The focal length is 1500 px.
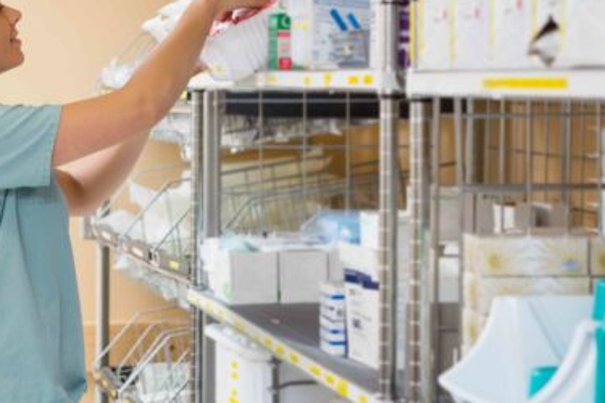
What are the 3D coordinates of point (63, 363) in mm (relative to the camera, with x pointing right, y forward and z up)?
(-469, 2939, -319)

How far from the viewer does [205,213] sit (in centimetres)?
353

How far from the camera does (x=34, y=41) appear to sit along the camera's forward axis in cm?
525

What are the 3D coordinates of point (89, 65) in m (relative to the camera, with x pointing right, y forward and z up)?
(-0.76, 5.30, 0.49)

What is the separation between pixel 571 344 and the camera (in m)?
1.80

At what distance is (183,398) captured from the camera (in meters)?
4.12

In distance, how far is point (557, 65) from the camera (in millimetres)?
1658

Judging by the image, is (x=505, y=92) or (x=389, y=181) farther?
(x=389, y=181)

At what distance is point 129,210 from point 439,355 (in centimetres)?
304

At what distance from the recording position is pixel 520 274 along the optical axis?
6.78 ft

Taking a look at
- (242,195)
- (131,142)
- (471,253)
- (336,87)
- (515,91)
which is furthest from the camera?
(242,195)

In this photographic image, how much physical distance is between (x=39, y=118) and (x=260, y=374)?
2.60 ft

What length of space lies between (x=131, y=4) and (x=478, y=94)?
3.59m

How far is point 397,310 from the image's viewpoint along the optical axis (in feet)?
7.74

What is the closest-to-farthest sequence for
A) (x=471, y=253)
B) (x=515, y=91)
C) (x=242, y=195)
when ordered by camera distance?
(x=515, y=91)
(x=471, y=253)
(x=242, y=195)

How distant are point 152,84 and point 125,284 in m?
2.83

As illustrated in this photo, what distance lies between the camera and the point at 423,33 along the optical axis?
2.12 m

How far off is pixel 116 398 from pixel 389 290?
223 cm

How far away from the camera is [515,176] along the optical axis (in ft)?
13.5

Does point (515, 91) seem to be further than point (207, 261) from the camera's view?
No

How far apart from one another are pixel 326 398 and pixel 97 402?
2221 millimetres

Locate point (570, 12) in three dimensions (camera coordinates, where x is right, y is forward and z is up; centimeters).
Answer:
(29, 162, 20)
